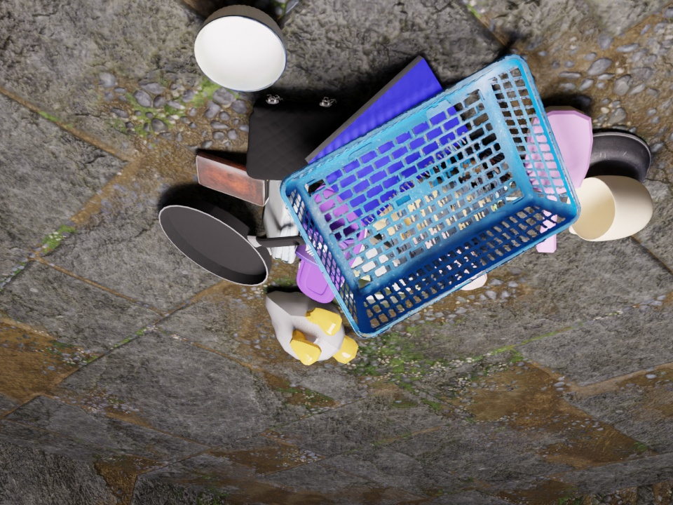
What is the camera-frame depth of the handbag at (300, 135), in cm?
96.9
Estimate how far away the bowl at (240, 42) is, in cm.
83.3
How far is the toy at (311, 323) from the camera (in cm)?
139.9
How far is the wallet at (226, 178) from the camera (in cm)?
106.0
